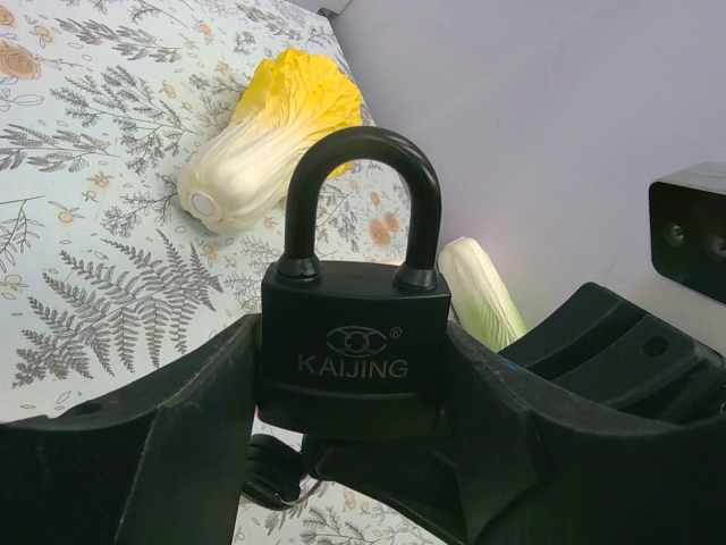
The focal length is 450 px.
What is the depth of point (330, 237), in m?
0.500
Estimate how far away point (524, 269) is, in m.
0.620
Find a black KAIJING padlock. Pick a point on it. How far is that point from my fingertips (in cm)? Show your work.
Where the fingertips would meet: at (350, 330), depth: about 14.9 cm
Black KAIJING padlock: at (354, 332), depth: about 11.9 cm
Forward = object depth - fingertip depth = 11.9 - 14.9 = -3.0 cm
Right of the fingertips: about 0.1 cm
Down from the fingertips: about -0.3 cm
Distance = sqrt(forward^2 + right^2 + down^2) = sqrt((-3.0)^2 + 0.1^2 + (-0.3)^2) = 3.0 cm
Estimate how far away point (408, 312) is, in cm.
11.9
